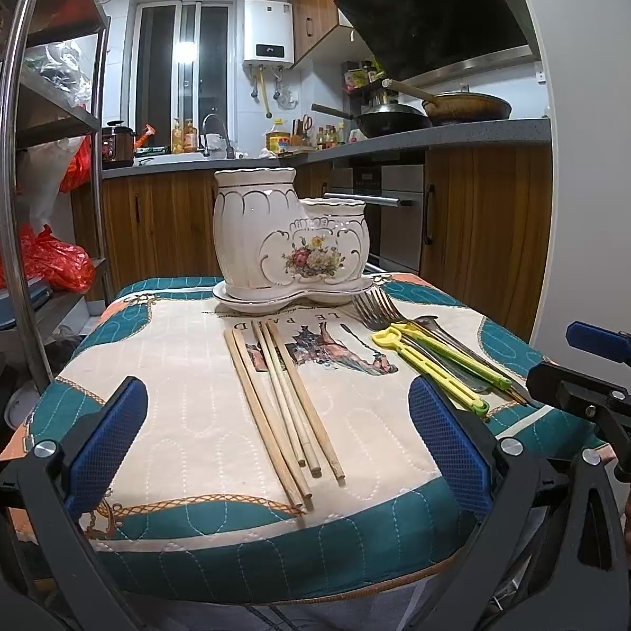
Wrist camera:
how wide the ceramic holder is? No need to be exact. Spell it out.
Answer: one hundred sixty-four millimetres
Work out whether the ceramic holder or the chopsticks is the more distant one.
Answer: the ceramic holder
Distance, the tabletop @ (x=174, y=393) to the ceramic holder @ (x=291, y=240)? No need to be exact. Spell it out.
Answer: one hundred eighty-three millimetres
